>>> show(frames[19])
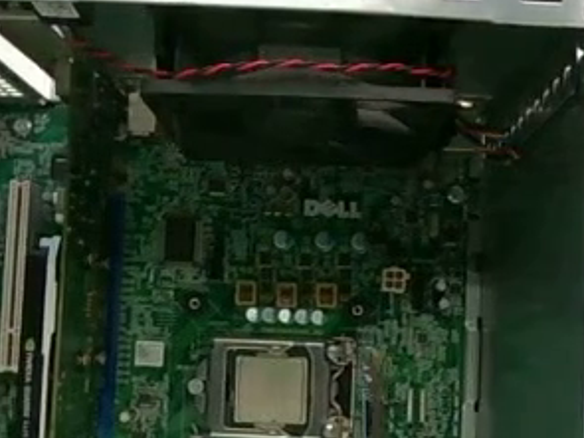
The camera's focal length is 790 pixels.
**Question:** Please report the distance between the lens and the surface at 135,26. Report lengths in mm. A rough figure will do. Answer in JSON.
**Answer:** {"result_mm": 233}

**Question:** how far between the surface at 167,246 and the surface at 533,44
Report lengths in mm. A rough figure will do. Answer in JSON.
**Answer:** {"result_mm": 193}

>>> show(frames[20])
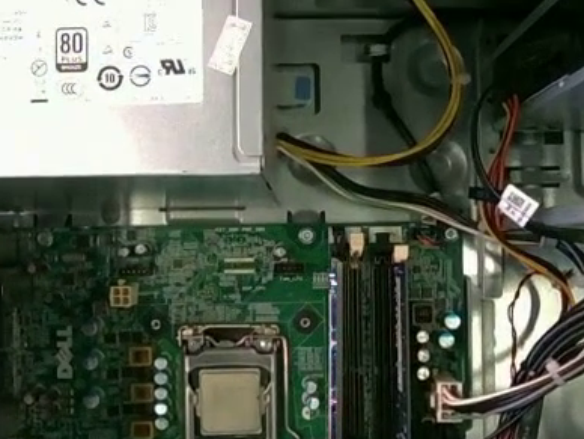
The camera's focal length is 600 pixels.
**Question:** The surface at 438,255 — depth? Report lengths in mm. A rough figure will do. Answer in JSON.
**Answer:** {"result_mm": 300}

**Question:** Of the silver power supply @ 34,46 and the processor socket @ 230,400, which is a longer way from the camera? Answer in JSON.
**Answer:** {"result": "processor socket"}

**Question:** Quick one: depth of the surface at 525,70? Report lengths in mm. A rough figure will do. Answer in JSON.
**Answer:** {"result_mm": 248}

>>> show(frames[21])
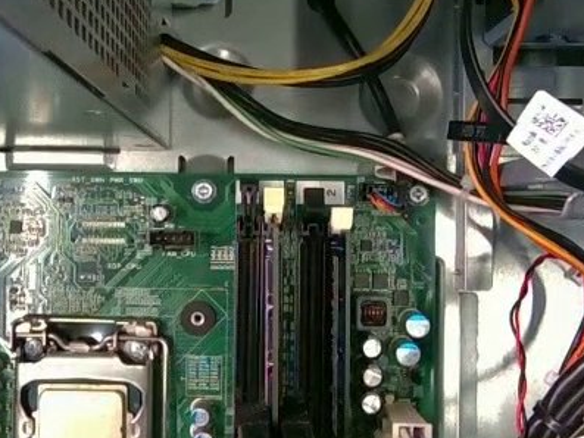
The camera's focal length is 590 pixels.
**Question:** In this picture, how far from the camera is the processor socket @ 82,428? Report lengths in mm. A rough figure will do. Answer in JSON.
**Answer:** {"result_mm": 189}

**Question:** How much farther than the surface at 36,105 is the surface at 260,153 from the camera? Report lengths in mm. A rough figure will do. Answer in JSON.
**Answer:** {"result_mm": 85}

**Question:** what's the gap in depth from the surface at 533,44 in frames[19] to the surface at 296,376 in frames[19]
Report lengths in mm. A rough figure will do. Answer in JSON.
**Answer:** {"result_mm": 116}

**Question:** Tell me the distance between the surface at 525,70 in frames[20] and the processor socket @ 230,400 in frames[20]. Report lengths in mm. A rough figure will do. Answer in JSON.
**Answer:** {"result_mm": 202}

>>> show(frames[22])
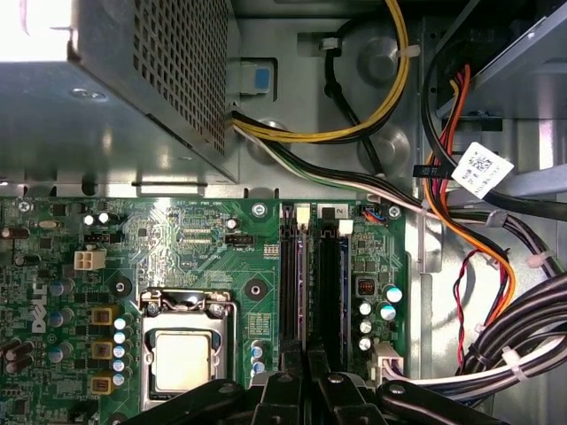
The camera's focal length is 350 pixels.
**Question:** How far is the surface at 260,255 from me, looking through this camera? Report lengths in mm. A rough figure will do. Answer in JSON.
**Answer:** {"result_mm": 190}

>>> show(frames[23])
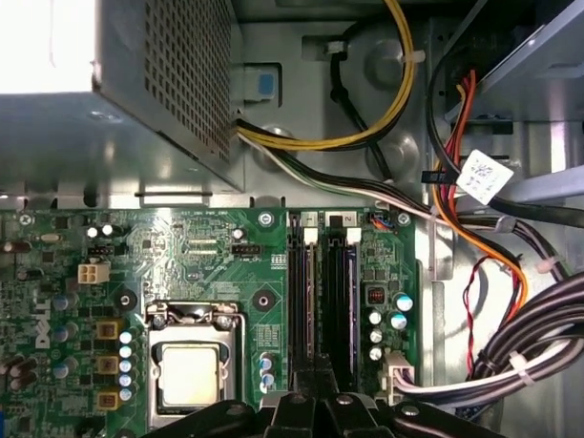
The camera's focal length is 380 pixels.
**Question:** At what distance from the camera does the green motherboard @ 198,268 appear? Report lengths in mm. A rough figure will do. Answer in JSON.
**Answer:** {"result_mm": 201}

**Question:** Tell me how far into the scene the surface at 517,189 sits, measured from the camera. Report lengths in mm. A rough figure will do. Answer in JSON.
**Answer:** {"result_mm": 124}

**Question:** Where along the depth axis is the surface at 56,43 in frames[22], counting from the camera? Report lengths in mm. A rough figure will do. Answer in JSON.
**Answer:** {"result_mm": 52}

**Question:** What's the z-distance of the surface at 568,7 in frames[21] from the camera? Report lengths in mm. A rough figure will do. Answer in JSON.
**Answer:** {"result_mm": 173}

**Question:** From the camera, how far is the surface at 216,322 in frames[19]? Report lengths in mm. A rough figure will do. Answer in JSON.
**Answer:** {"result_mm": 358}

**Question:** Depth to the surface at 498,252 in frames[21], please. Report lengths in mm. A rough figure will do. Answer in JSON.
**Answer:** {"result_mm": 214}

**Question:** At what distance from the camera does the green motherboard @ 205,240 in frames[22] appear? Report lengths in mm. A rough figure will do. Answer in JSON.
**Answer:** {"result_mm": 192}

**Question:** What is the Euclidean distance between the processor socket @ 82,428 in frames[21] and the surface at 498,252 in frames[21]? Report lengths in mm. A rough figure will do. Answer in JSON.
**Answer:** {"result_mm": 155}

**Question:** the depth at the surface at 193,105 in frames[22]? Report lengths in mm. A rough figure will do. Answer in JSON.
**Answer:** {"result_mm": 114}

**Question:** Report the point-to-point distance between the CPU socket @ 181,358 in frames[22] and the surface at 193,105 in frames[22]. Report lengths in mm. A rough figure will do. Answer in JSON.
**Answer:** {"result_mm": 133}

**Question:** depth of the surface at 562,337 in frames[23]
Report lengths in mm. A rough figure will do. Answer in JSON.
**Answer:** {"result_mm": 130}

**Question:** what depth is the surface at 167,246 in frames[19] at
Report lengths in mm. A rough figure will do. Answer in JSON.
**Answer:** {"result_mm": 363}

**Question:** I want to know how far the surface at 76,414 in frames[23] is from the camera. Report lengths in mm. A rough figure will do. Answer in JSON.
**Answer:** {"result_mm": 198}

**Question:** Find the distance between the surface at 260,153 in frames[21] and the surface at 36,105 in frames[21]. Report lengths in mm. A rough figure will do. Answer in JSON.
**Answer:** {"result_mm": 96}

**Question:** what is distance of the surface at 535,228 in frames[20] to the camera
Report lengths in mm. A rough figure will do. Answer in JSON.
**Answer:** {"result_mm": 228}

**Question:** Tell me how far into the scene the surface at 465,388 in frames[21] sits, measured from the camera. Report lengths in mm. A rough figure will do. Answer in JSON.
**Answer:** {"result_mm": 213}

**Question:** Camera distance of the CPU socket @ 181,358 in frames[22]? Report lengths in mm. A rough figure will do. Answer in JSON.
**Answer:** {"result_mm": 184}

